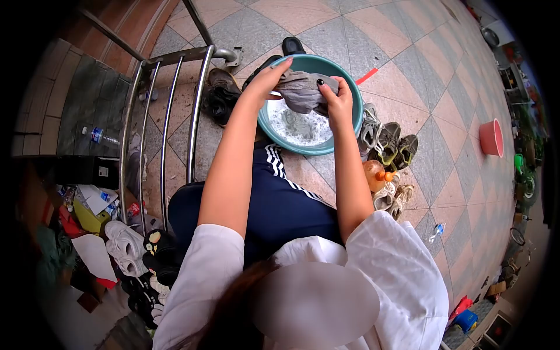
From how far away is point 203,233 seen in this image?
219 millimetres

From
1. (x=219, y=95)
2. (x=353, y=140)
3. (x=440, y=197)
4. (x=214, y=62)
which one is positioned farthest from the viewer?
(x=440, y=197)

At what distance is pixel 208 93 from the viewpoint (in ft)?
2.179

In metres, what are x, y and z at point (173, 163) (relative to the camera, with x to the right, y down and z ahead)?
(-0.517, -0.093, 0.743)

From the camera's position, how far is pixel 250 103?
10.60 inches

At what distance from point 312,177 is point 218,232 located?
1.991 ft

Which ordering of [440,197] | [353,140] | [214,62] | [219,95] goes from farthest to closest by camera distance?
1. [440,197]
2. [214,62]
3. [219,95]
4. [353,140]

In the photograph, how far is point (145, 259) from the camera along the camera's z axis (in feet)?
1.606

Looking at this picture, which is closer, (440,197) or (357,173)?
(357,173)

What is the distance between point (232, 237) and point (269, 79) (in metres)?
0.260

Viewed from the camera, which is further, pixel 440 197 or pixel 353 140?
pixel 440 197

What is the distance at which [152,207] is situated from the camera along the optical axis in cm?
74.8

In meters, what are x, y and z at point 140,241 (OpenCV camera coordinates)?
(-0.548, 0.230, 0.507)

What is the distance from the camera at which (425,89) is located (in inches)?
32.17

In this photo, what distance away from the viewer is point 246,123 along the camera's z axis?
0.271 meters

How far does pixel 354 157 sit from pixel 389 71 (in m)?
0.938

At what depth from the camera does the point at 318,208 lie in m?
0.389

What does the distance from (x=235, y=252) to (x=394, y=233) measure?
0.230 metres

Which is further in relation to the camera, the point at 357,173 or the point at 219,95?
the point at 219,95

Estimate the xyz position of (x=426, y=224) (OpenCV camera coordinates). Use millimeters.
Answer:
(959, 274, 875)

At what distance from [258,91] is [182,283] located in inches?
12.02

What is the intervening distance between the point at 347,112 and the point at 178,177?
77.4cm

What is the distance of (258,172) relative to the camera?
1.193 feet
